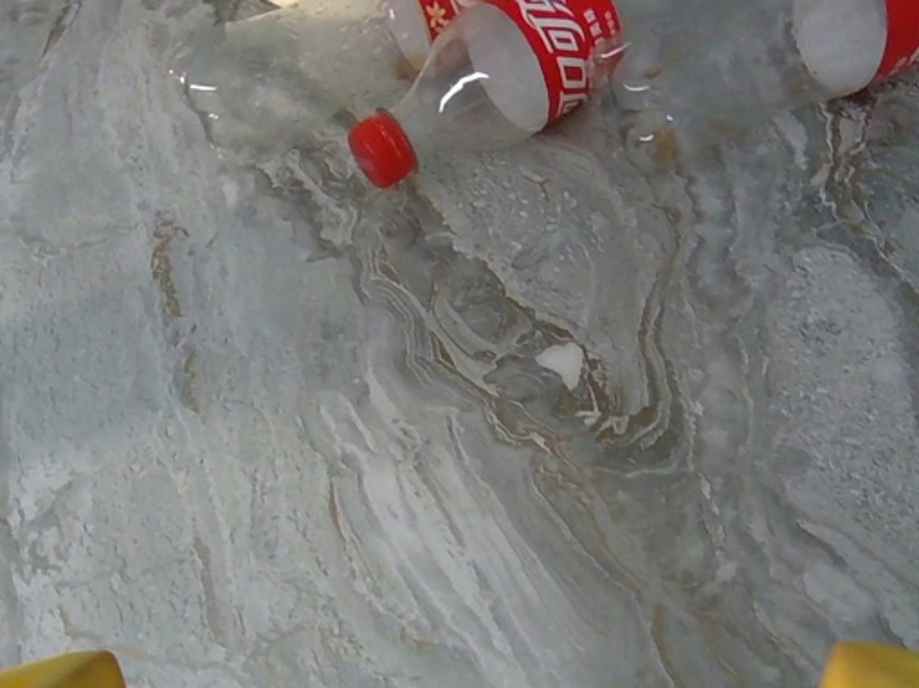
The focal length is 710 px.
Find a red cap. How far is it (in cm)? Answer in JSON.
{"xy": [379, 144], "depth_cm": 30.8}
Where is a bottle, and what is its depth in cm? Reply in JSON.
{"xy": [730, 54], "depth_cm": 35.8}
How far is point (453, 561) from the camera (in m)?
0.268
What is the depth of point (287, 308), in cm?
32.9
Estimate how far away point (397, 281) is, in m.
0.327
